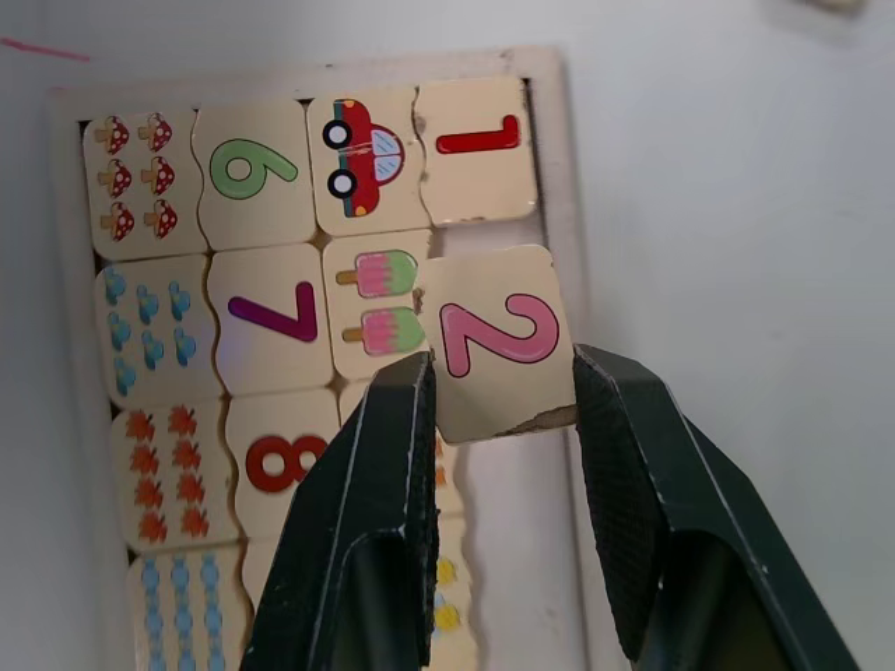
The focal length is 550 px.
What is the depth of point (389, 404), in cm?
8.0
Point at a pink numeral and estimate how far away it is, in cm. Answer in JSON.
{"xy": [462, 327], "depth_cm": 10.1}
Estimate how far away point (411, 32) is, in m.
0.140
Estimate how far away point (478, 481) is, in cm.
14.1
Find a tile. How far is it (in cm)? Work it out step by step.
Position in the image: (249, 147)
Endpoints: (246, 105), (259, 245)
Span in pixels = sqrt((259 - 246)^2 + (245 - 105)^2) = 141 px
Actual span ≈ 3.5 cm
Depth = focal length * actual span / span in pixels = 550 * 3.5 / 141 = 13.7 cm
